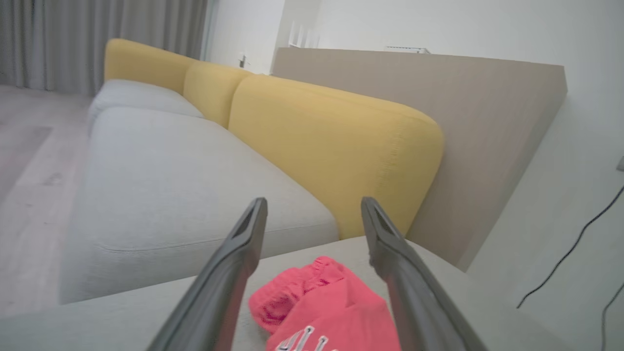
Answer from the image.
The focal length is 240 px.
Query: the depth at pixel (282, 313)? Round it.
Result: 0.23 meters
Query: Which of these two is further from the camera: pixel (155, 283), pixel (564, 318)?
Result: pixel (564, 318)
Query: Check: pixel (86, 37) nearer than 1 meter to camera?
Result: no
